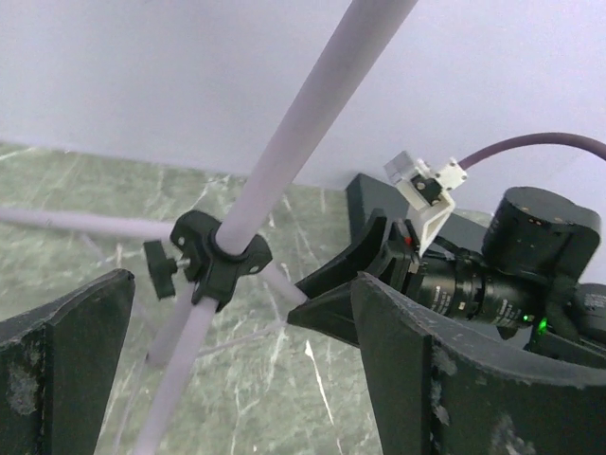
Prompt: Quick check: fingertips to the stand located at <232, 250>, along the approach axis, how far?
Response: 0.056m.

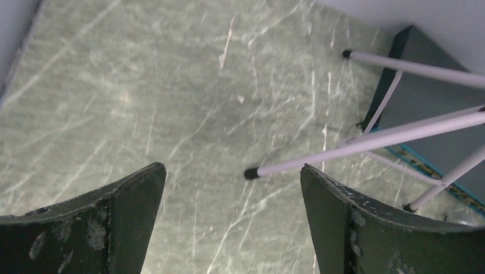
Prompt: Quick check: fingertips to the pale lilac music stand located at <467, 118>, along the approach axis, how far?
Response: 0.096m.

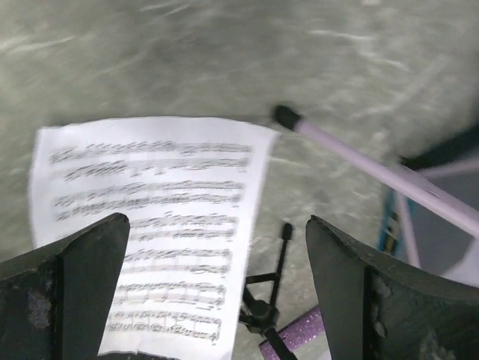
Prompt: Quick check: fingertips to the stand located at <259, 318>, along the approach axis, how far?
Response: 0.034m.

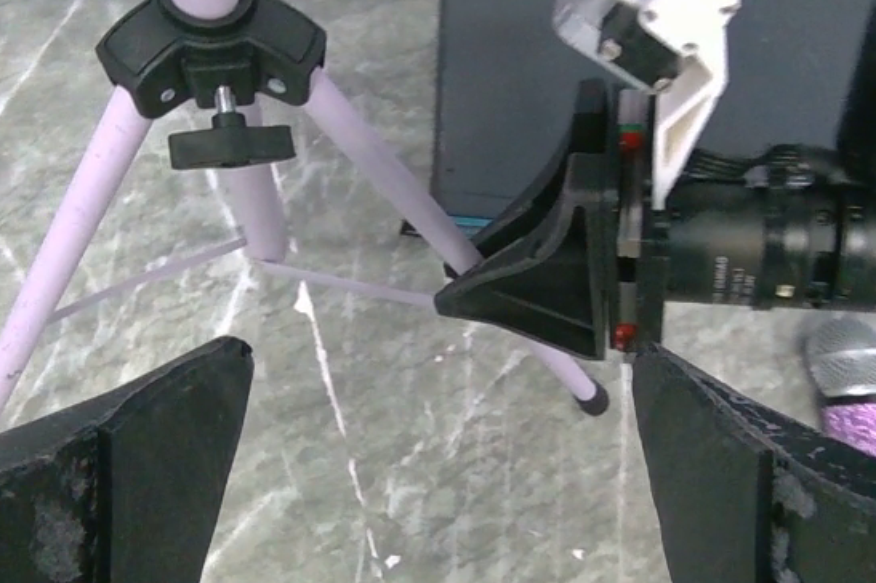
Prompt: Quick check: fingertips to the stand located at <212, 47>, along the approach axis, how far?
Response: 0.086m.

